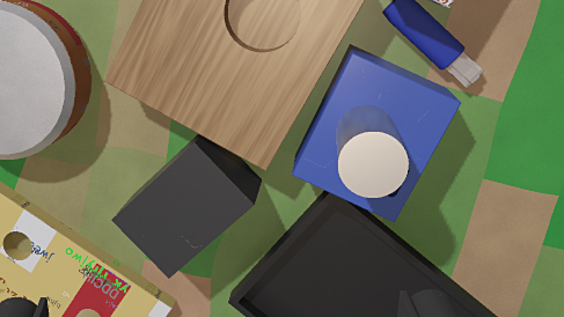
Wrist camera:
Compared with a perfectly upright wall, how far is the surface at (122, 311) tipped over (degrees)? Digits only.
90
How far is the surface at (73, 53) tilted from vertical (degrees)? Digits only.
1
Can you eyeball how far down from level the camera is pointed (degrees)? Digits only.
74
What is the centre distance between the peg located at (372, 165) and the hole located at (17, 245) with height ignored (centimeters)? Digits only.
21
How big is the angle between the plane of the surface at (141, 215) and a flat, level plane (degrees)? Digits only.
0
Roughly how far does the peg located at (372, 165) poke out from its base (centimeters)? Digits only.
6
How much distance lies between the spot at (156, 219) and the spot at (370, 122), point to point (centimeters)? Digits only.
13
